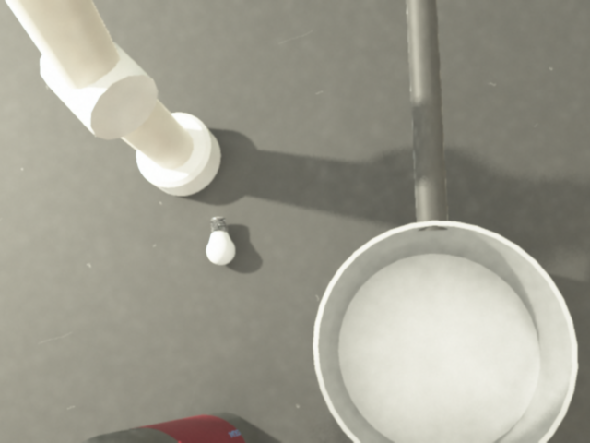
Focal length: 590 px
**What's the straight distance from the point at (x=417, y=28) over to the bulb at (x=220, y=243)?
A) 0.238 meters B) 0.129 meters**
A

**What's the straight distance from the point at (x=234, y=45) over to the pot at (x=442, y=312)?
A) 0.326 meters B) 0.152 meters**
A

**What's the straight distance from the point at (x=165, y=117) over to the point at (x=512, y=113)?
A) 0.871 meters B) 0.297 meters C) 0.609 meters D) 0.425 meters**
B

